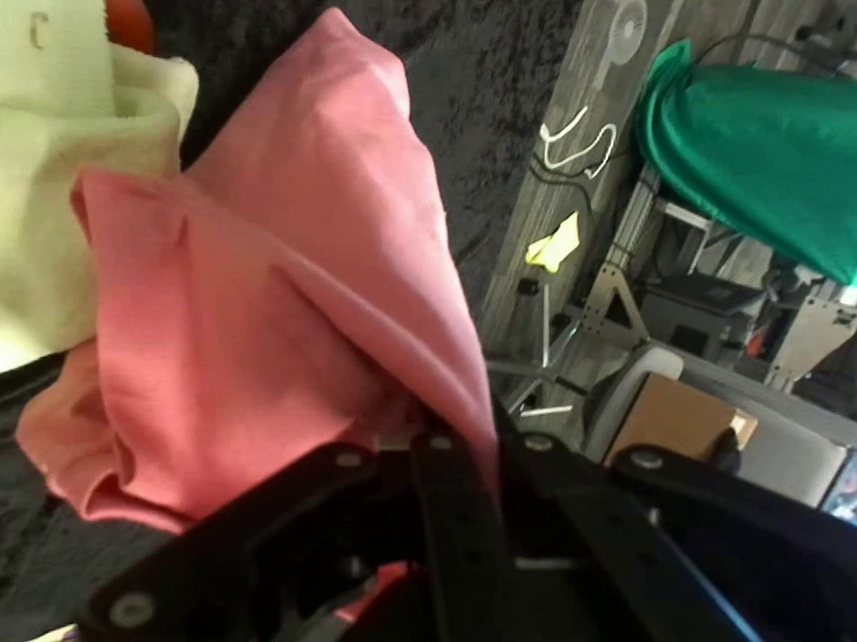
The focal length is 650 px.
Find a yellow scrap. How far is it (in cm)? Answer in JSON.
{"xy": [556, 245], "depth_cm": 269.1}
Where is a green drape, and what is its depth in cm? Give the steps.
Location: (785, 160)
Edge pixels: (755, 238), (791, 72)
Apparent size = √((791 - 755)² + (238 - 72)²) = 170 px
Physical size ≈ 62.6 cm
Distance from the camera = focal length × physical size / apparent size = 650 × 62.6 / 170 = 239.4 cm
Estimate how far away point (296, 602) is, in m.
0.11
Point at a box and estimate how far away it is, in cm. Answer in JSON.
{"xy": [679, 423], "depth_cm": 191.6}
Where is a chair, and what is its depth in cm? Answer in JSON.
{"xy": [794, 438], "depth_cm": 173.9}
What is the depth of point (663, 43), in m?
2.65
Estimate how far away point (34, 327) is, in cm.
28.0
